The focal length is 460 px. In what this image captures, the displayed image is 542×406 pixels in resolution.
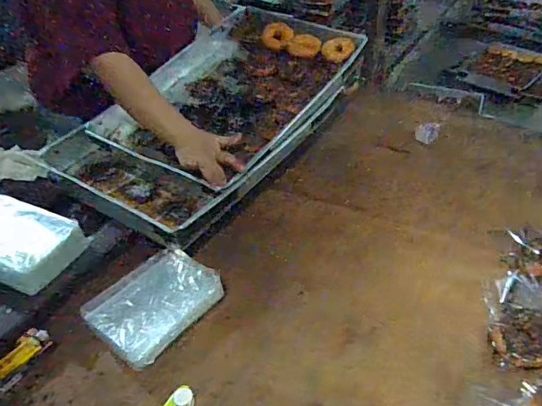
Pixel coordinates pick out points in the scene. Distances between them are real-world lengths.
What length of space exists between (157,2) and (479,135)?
3.133 feet

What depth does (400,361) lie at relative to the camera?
0.711 metres

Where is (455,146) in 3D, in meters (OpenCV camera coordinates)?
(0.500, -0.152, 1.206)

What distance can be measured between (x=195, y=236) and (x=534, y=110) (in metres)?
1.055

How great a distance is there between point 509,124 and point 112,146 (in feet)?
3.570

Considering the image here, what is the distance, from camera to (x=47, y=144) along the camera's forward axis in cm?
105.7

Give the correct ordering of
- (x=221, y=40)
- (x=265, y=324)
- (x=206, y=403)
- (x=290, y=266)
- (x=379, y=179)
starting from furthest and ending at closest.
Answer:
1. (x=221, y=40)
2. (x=379, y=179)
3. (x=290, y=266)
4. (x=265, y=324)
5. (x=206, y=403)

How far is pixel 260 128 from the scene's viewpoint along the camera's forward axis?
110.9cm

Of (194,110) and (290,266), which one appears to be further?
(194,110)

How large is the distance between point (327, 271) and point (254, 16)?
847 millimetres

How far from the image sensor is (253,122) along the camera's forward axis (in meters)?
1.118

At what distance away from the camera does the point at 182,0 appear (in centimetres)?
128.6

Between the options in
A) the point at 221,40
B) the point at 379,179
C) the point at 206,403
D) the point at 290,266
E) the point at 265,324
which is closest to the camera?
the point at 206,403

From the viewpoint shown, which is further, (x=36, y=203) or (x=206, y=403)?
(x=36, y=203)

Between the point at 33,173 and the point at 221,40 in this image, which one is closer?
the point at 33,173

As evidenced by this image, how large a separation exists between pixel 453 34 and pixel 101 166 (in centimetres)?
117.7

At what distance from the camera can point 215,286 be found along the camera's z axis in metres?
0.792

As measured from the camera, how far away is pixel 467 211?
1.006 metres

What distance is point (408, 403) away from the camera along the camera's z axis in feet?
2.156

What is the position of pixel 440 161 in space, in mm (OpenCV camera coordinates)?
(443, -108, 1172)

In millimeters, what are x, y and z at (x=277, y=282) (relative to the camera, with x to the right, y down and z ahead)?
(14, 150, 863)

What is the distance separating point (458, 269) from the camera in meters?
0.864

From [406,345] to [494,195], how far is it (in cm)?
51.0
